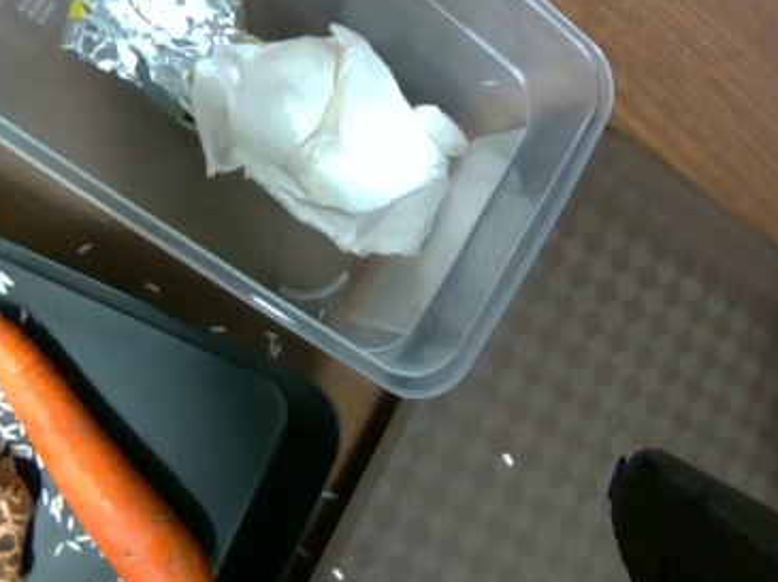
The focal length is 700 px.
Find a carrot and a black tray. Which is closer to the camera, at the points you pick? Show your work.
Carrot: pixel (152, 551), depth ≈ 25.2 cm
Black tray: pixel (182, 391), depth ≈ 28.3 cm
Comparison: 25.2 < 28.3
Closer: carrot
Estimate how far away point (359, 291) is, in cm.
30.1
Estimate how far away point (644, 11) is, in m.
0.353
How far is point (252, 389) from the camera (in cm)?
29.0
